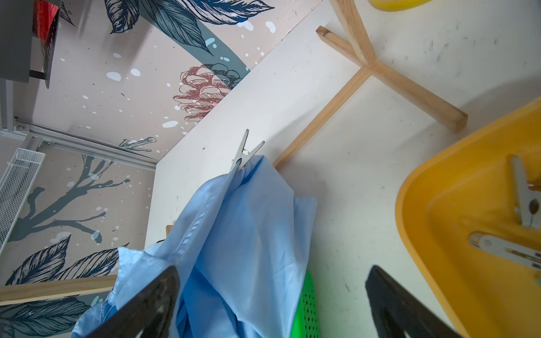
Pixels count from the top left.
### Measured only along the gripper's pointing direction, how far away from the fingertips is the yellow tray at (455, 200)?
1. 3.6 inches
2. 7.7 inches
1.

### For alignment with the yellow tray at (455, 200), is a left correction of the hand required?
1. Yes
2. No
2.

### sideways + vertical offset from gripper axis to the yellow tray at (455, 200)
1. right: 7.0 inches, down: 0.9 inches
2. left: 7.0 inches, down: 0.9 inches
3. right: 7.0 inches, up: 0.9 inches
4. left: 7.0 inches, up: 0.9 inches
1.

